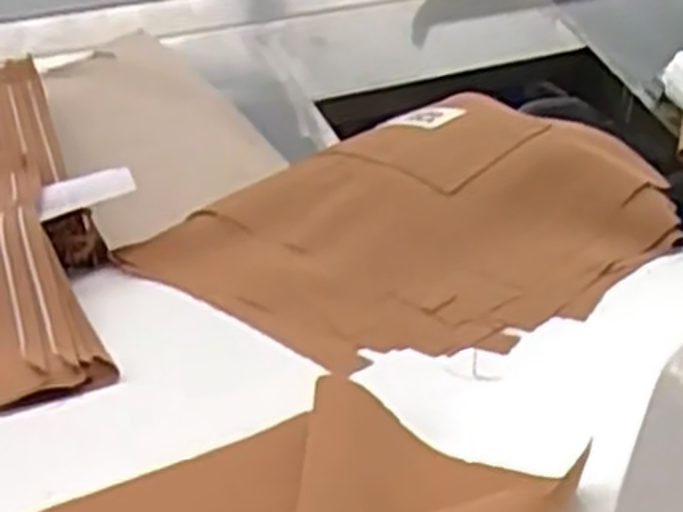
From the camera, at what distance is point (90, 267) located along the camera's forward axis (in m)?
0.654

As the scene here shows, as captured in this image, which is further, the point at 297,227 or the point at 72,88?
the point at 72,88

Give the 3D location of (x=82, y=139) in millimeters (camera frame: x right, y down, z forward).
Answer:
(-220, -100, 925)

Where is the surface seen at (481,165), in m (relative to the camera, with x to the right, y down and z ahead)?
(0.092, -0.060, 0.665)

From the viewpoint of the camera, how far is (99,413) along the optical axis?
0.529 meters

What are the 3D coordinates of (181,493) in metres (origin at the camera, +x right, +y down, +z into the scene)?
(-0.069, 0.104, 0.451)

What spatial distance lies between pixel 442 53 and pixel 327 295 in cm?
52.7

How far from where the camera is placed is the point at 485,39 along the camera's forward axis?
1.050 meters

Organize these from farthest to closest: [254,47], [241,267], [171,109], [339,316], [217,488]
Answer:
1. [254,47]
2. [171,109]
3. [241,267]
4. [339,316]
5. [217,488]

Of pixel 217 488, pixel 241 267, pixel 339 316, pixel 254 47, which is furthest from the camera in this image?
pixel 254 47

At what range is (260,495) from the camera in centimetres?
43.9

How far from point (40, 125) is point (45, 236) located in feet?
0.849

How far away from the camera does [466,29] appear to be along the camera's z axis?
1073 mm

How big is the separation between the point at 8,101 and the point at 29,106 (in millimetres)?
15

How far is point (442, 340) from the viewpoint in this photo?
55.0cm

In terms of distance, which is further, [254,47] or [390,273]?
[254,47]

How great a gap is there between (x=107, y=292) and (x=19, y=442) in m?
0.141

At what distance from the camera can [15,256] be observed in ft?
2.046

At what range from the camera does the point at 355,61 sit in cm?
106.8

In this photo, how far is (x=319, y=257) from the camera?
0.625 m

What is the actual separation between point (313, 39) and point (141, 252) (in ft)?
1.458

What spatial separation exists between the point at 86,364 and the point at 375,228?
0.194 metres

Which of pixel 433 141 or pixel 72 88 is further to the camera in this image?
pixel 72 88
